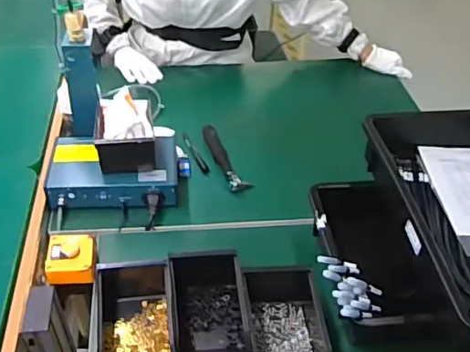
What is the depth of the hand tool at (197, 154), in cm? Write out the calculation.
Opposite edges: (182, 135), (208, 174)
Actual size across the line of sight ~ 9.7 cm
Size in the image = sqrt((208 - 182)**2 + (174 - 135)**2) = 47 px
Focal length ~ 520 px
Depth = focal length * actual size / size in the image = 520 * 9.7 / 47 = 107.3 cm
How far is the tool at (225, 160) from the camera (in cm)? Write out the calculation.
Opposite edges: (202, 128), (243, 190)
Actual size across the line of sight ~ 15.1 cm
Size in the image = sqrt((243 - 202)**2 + (190 - 128)**2) = 74 px
Depth = focal length * actual size / size in the image = 520 * 15.1 / 74 = 106.1 cm
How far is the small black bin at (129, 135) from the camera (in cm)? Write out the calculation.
Opposite edges: (125, 87), (125, 173)
Actual size across the line of sight ~ 15.6 cm
Size in the image = 173 - 87 = 86 px
Depth = focal length * actual size / size in the image = 520 * 15.6 / 86 = 94.3 cm
